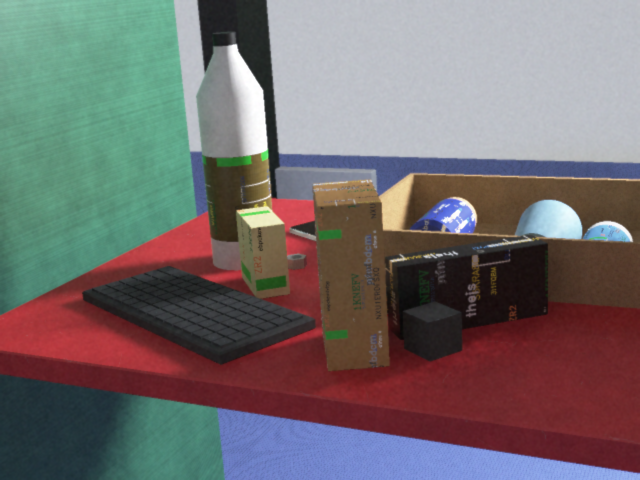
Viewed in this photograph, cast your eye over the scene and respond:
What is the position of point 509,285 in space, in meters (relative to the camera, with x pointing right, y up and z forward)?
(0.206, -0.049, 1.025)

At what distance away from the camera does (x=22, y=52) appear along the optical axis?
4.284ft

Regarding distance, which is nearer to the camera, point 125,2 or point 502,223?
point 502,223

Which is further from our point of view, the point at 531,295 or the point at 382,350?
the point at 531,295

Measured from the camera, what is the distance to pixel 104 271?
4.294 feet

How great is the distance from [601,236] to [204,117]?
51.9 cm

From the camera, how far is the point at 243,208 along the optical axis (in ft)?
4.10

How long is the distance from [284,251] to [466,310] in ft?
0.82

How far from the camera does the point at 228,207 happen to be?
1.25 meters

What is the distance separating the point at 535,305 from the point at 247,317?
31.9cm

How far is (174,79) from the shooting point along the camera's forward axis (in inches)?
64.89

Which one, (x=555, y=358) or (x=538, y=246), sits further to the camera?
(x=538, y=246)

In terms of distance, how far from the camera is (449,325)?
0.95m

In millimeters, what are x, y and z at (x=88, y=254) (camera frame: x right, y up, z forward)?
(-359, -22, 1463)

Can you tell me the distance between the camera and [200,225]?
4.950ft

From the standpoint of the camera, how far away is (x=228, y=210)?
1252 mm

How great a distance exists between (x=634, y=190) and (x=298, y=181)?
2.72 m
